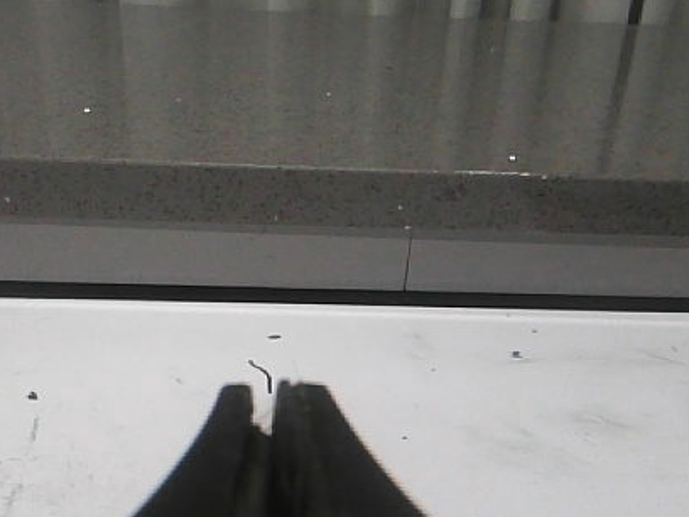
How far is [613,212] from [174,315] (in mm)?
287

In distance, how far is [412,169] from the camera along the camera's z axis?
524 mm

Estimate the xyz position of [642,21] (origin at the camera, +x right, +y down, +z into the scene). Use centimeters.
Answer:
(40.1, -32.1, 116.4)

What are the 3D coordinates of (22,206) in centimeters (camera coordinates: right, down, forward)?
(-20.2, -3.2, 50.7)

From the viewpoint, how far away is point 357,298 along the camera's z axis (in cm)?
56.1

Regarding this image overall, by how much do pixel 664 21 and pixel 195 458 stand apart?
1210mm

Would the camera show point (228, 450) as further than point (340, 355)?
No

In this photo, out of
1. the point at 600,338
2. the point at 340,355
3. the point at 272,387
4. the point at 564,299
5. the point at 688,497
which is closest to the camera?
the point at 688,497

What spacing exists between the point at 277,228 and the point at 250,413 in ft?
1.374

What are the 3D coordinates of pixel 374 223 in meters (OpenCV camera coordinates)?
(0.019, -0.022, 0.534)

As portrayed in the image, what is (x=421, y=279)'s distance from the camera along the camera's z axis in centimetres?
55.9

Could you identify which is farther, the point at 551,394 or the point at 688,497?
the point at 551,394

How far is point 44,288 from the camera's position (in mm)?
536

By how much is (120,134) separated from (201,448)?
1.577 ft

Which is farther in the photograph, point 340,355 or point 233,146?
point 233,146

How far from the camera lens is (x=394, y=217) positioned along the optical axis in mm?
533

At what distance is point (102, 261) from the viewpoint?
1.739 ft

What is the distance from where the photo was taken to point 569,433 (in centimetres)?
44.4

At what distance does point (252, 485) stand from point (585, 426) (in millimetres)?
385

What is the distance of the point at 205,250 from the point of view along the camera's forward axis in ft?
1.750

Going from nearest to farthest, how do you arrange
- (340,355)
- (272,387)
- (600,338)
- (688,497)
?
(688,497) < (272,387) < (340,355) < (600,338)

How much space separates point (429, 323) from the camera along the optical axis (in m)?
0.540

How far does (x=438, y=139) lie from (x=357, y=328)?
0.508 ft
